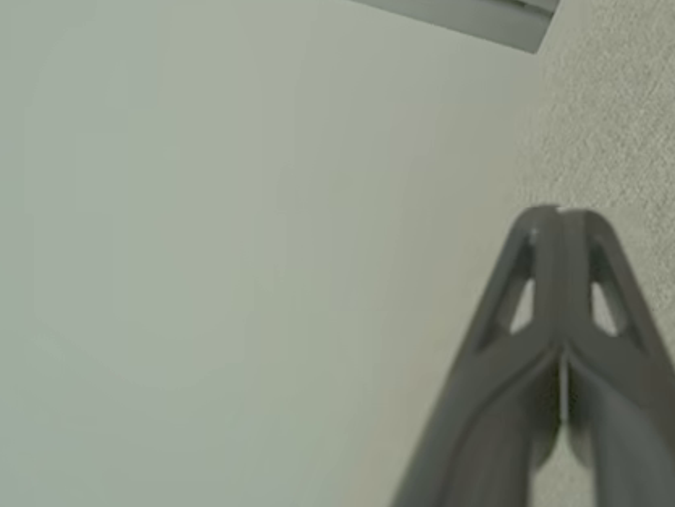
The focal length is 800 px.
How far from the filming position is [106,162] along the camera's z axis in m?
0.615

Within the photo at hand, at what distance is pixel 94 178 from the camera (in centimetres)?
62.3

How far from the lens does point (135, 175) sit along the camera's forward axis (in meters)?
0.622

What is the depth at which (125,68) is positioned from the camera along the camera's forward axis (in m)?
0.577

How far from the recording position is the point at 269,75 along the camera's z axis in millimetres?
587

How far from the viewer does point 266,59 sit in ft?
1.906

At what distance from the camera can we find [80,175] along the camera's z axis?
621mm
